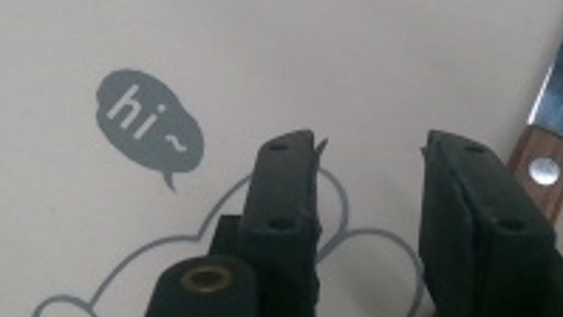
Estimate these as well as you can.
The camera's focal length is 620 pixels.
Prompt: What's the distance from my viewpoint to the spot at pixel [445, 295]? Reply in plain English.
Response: Estimated at 0.088 metres.

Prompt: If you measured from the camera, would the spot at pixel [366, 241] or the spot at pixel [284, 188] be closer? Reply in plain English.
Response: That's the spot at pixel [284, 188].

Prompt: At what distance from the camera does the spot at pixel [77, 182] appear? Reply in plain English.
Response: Close to 0.143 metres.

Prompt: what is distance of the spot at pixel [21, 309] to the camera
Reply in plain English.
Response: I'd estimate 0.136 metres.

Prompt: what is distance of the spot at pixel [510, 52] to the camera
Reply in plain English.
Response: 0.141 metres or so.

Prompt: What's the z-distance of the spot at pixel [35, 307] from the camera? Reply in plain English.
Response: 0.136 metres or so.

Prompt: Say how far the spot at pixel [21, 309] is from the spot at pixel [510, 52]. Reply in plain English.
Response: Close to 0.124 metres.

